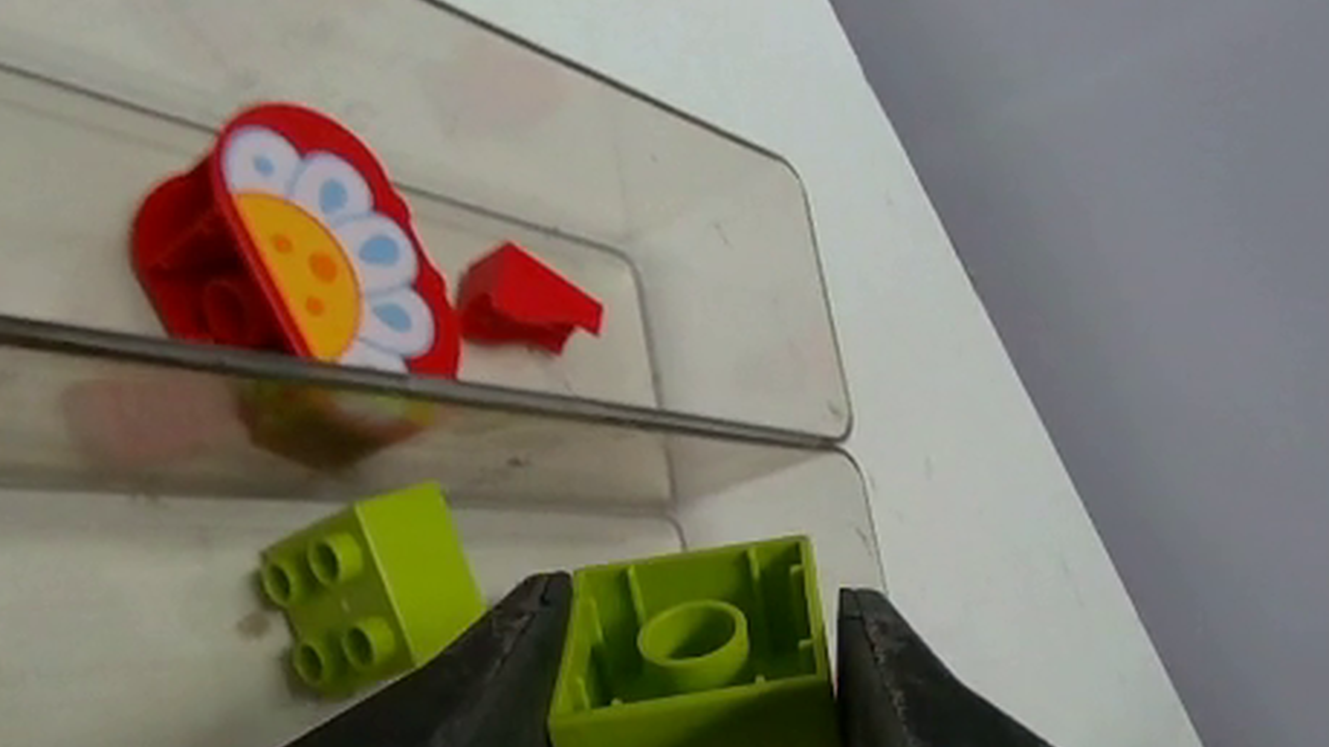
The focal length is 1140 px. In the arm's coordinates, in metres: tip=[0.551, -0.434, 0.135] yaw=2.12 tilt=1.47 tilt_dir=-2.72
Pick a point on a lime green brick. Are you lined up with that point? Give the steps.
Lime green brick: at (374, 589)
Going straight down, the gripper lands at: (707, 610)
Offset right in the image ≈ -0.004 m
Offset up in the image ≈ 0.024 m
Image right, in the arm's axes = (cos(yaw), sin(yaw)) = (cos(2.12), sin(2.12)) = (-0.522, 0.853)
Image up, in the arm's axes = (-sin(yaw), cos(yaw)) = (-0.853, -0.522)
Move = offset right * image right + offset up * image up = -0.004 * (-0.522, 0.853) + 0.024 * (-0.853, -0.522) = (-0.018, -0.016) m
Goal = tip + move = (0.551, -0.434) + (-0.018, -0.016) = (0.533, -0.450) m
Length of the move = sqrt((-0.018)^2 + (-0.016)^2) = 0.024 m
Lined up (within 0.02 m)? 0.024 >= 0.02, so no
